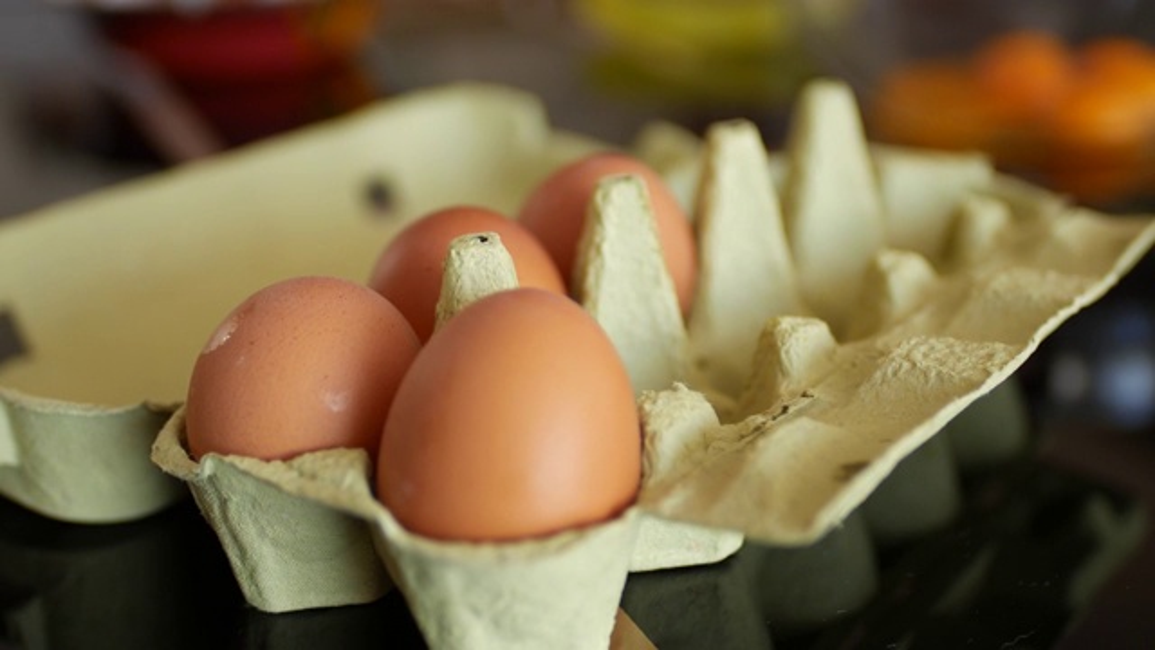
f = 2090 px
The camera's distance to the brown egg located at <511, 425> comes out to 34 cm.
A straight line from the point at <331, 347> to the brown egg located at <511, 425> would be 4 cm long.
The estimated depth of the point at <531, 446> from the camera is 34 cm.
The point at <367, 309> lies at roughly 37 cm from the camera.
From where the picture was taken, the point at <286, 380> is about 36 cm away.
The straight-line distance between the point at <367, 309> and the point at <531, 446> is 5 cm.
